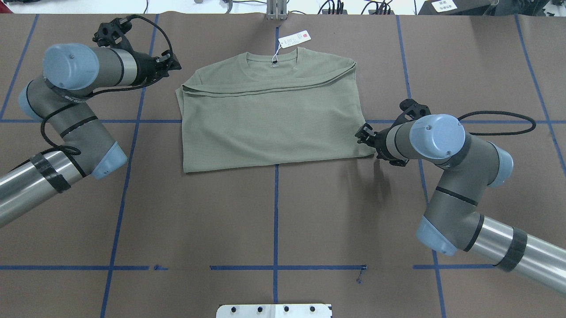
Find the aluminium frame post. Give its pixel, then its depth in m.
(276, 9), 0.992 m
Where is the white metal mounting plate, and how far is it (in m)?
(300, 310), 0.709 m
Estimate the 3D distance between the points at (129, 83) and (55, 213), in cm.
42.2
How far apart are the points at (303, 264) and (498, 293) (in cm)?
46.9
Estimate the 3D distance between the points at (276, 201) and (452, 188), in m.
0.419
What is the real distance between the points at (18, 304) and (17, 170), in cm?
38.9
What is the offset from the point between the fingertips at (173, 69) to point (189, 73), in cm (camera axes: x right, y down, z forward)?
0.4, -2.6, 12.7
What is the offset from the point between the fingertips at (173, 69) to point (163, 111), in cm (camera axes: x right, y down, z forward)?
-5.4, 10.1, 7.4
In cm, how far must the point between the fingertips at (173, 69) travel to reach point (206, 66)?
15.0
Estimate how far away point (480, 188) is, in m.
0.547
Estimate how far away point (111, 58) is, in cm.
57.8
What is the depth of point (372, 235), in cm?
78.9
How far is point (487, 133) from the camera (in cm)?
89.8
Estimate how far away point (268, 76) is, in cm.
94.4
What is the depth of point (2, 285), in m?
0.735
